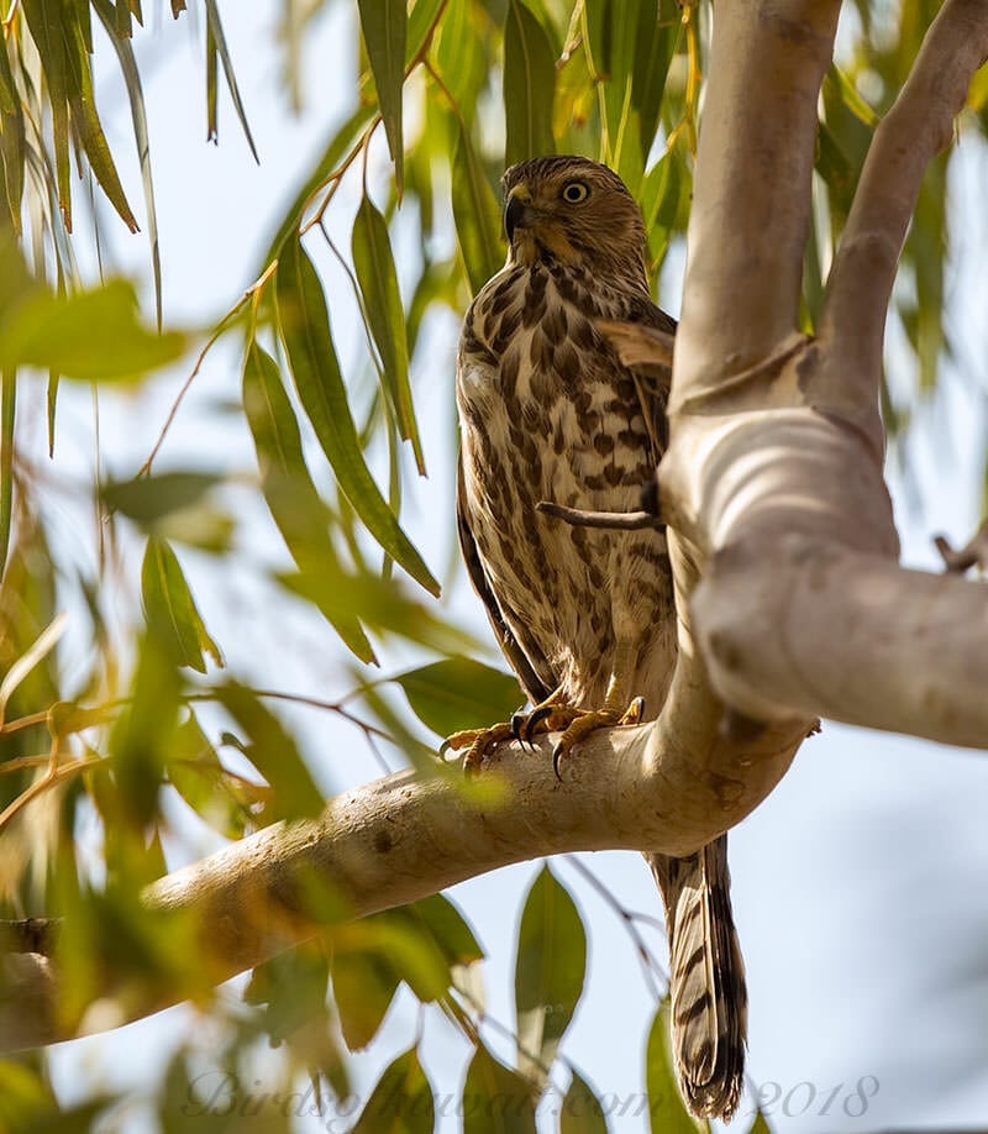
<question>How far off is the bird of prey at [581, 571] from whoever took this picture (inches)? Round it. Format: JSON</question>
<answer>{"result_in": 36}</answer>
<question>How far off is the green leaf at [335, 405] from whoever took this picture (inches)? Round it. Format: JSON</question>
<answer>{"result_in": 32}</answer>
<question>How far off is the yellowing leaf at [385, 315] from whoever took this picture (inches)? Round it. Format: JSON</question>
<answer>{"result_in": 33}</answer>
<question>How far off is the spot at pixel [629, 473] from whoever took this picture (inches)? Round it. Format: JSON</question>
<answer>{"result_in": 35}</answer>
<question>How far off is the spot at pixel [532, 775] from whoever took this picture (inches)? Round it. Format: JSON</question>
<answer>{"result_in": 29}</answer>
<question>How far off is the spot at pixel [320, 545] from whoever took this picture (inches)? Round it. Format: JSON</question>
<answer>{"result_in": 21}</answer>
